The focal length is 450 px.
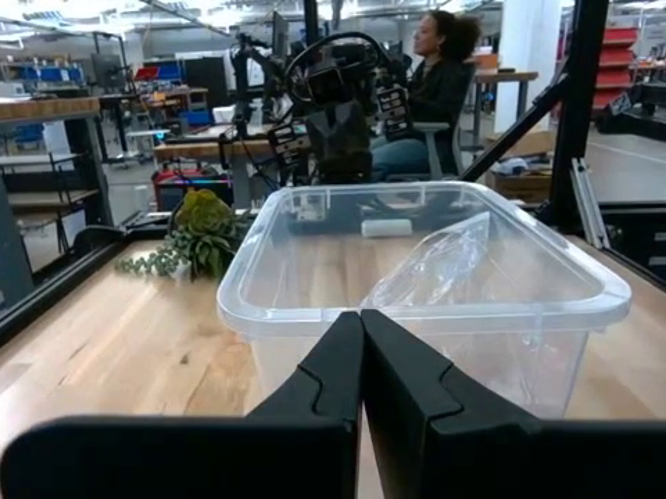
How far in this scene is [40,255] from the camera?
5.276 feet

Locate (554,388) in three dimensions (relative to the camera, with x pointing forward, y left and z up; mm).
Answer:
(221, -109, -69)

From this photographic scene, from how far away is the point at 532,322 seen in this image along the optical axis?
0.598ft

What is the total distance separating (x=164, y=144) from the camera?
2279mm

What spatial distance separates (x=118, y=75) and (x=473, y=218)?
520.3cm

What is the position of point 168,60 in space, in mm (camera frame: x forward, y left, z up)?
(4673, 1733, 1992)

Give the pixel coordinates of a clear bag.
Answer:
(437, 264)

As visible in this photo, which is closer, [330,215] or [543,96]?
[330,215]

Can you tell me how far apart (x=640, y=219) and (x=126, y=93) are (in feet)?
16.209

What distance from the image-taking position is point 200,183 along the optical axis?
99.73 inches

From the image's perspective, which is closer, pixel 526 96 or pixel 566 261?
pixel 566 261

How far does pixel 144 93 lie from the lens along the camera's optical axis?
4.692m

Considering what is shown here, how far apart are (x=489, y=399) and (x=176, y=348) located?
1.408 ft

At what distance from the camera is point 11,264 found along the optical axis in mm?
1328

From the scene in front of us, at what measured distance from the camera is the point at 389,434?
0.257 ft

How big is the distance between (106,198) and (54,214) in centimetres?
25.2

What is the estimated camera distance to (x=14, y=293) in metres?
1.362

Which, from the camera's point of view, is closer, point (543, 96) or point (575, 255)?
point (575, 255)
